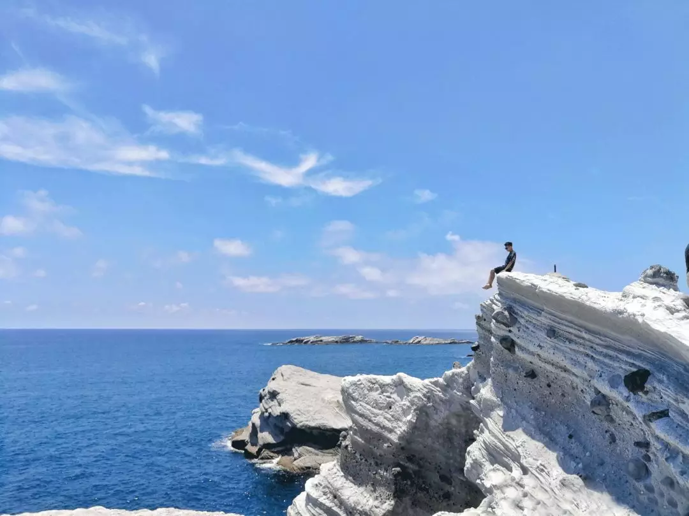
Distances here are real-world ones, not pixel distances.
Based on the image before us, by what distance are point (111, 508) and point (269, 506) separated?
34.7 feet

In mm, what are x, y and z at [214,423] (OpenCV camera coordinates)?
(-15505, 19675, 59656)

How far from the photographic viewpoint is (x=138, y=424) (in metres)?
59.1

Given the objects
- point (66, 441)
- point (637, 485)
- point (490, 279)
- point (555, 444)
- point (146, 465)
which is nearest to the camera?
point (637, 485)

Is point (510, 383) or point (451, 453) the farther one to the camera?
point (451, 453)

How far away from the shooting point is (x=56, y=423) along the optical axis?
59.2 m

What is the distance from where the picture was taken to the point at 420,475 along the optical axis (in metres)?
19.8

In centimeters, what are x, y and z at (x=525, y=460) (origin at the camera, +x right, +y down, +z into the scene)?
(487, 547, 1351)

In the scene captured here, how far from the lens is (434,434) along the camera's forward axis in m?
19.7

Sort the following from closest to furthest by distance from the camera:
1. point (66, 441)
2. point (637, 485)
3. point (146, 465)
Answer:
point (637, 485) < point (146, 465) < point (66, 441)

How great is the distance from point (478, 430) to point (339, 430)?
27.3 meters

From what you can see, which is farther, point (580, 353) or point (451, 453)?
point (451, 453)

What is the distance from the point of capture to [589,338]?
495 inches

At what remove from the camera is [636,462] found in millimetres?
11453

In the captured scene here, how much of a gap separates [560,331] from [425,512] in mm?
10270

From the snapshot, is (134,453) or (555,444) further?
(134,453)

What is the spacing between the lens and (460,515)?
45.8 ft

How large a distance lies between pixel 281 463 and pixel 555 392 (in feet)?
106

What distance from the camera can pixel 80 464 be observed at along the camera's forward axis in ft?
141

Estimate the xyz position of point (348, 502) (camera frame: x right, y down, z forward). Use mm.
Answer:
(143, 10002, 20469)

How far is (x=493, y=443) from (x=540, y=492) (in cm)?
253

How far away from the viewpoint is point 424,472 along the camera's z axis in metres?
19.8

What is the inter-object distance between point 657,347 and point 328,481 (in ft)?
50.7
